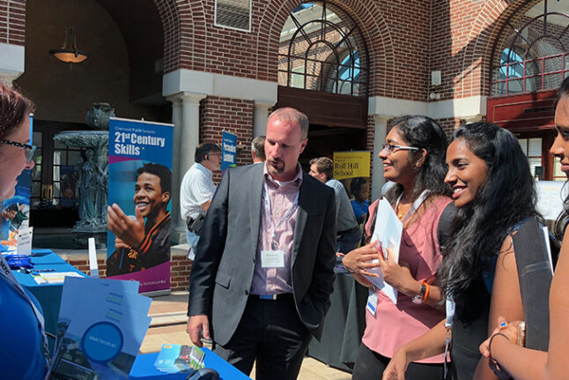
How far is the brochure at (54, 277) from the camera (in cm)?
353.3
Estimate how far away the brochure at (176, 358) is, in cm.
182.5
